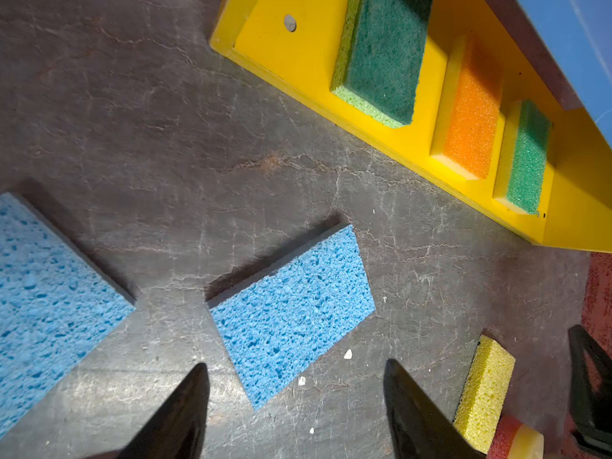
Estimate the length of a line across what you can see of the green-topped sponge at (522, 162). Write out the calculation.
Real span ≈ 12.4 cm
Endpoints: (514, 210), (533, 102)
Span in the image = √((533 − 514)² + (210 − 102)²) = 110 px
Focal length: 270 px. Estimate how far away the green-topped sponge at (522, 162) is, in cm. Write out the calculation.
Depth = focal length × real span ÷ span in the image = 270 × 12.4 ÷ 110 = 30.4 cm
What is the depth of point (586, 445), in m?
0.252
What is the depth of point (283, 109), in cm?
19.7
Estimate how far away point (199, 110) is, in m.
0.169
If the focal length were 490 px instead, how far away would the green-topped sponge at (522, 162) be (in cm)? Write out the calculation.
Depth = focal length × real span ÷ span in the image = 490 × 12.4 ÷ 110 = 55.2 cm
